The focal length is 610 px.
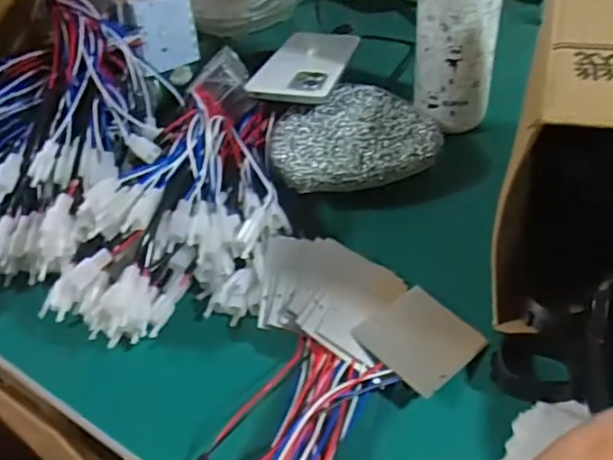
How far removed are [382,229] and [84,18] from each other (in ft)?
0.89

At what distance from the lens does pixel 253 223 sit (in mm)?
409

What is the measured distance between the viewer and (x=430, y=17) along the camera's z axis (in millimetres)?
460

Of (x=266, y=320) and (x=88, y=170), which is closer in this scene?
(x=266, y=320)

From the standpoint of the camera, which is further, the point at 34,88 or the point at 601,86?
the point at 34,88

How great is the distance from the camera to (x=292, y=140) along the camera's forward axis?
472mm

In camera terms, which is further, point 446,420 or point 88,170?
point 88,170

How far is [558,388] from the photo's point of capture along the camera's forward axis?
0.35 metres

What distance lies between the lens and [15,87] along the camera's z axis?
453 millimetres

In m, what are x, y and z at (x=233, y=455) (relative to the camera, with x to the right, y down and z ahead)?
(-0.041, 0.125, 0.340)

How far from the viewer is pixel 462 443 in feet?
1.10

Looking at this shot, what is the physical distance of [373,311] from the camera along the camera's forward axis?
0.38 m

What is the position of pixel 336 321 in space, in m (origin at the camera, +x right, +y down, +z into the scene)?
(0.018, 0.055, 0.372)

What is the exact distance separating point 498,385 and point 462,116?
0.770ft

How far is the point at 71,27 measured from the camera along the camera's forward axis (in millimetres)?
443

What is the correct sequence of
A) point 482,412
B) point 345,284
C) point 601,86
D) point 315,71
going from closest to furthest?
point 601,86, point 482,412, point 345,284, point 315,71

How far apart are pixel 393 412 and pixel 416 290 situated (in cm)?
8.4

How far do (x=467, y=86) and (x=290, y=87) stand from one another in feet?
0.46

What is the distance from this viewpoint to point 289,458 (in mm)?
317

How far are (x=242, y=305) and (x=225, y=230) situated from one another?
50 mm

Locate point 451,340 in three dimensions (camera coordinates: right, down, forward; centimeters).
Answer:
(8.9, 6.8, 37.8)

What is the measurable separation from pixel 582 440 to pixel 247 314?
22.1 cm

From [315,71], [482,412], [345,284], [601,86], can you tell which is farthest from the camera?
[315,71]
